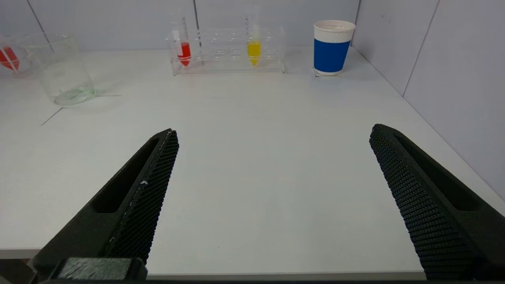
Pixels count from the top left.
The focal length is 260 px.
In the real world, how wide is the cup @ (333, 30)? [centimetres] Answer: 6.3 centimetres
